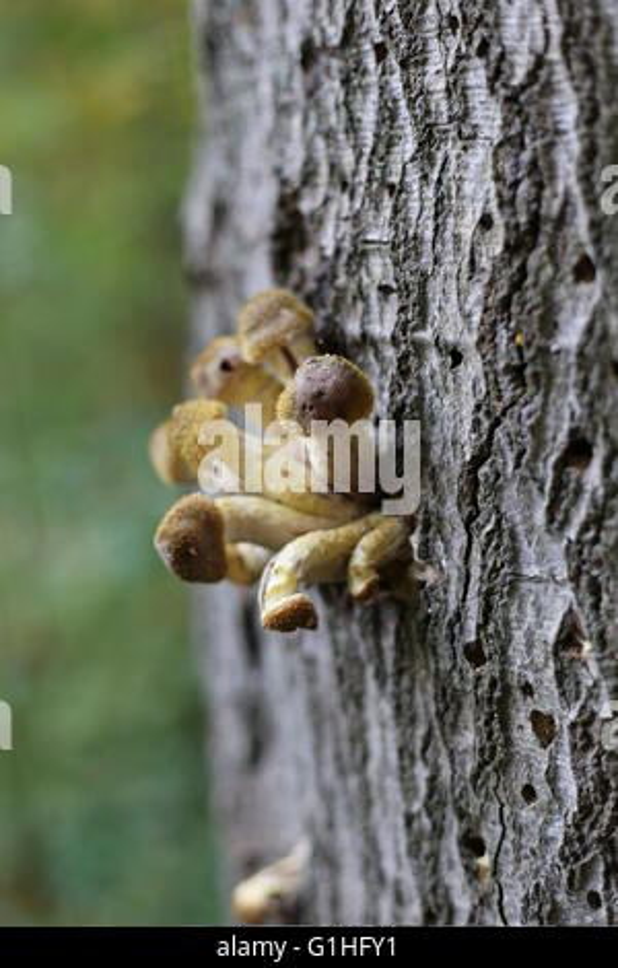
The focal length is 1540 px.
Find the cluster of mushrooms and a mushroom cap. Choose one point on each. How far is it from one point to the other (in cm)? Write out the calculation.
Cluster of mushrooms: pixel (275, 509), depth ≈ 35.0 cm
Mushroom cap: pixel (326, 392), depth ≈ 31.7 cm
Offset in the image plane ≈ 2.7 cm
Depth offset = 35.0 − 31.7 = 3.3 cm
Total distance = √(offset in the image plane² + depth offset²) = √(2.7² + 3.3²) = 4.3 cm
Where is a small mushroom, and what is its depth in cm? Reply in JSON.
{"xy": [221, 530], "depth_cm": 34.2}
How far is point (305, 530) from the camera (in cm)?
35.0
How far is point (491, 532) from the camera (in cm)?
33.0
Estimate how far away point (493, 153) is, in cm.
31.6
